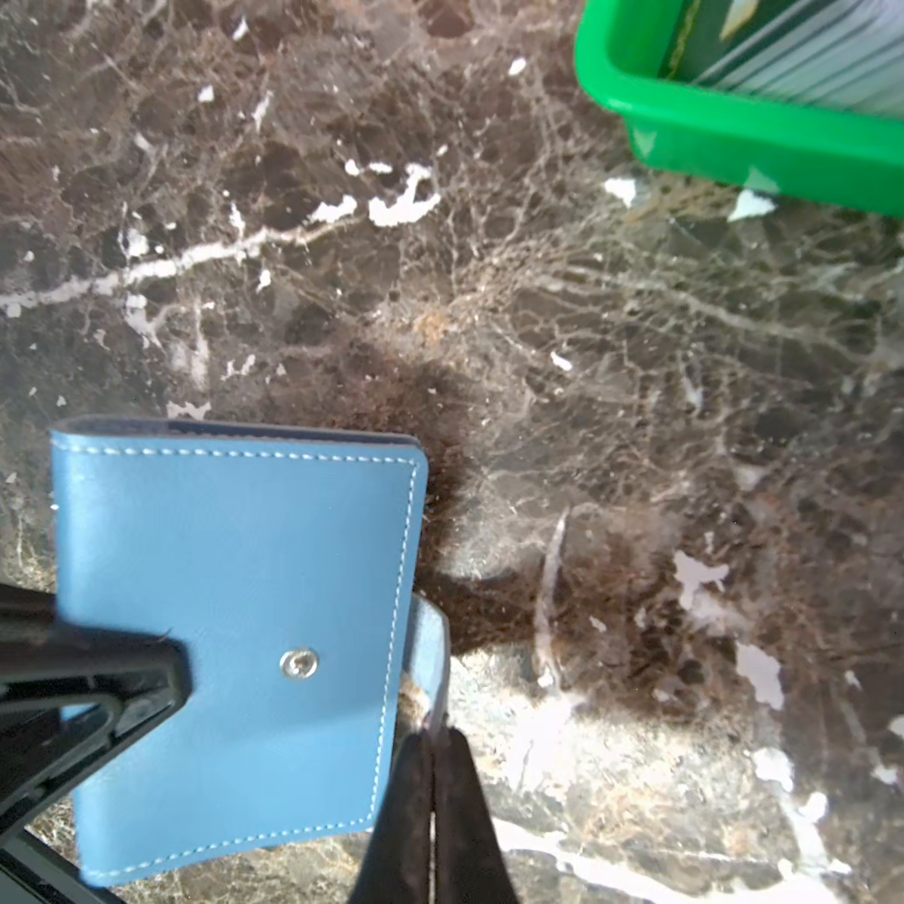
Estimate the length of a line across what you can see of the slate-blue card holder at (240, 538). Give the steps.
True size: about 10.2 cm
Edge pixels: (239, 426), (239, 850)
Size in the image = 850 - 426 = 424 px
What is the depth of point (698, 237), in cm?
11.7
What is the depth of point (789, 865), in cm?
11.7
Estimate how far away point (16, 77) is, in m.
0.190
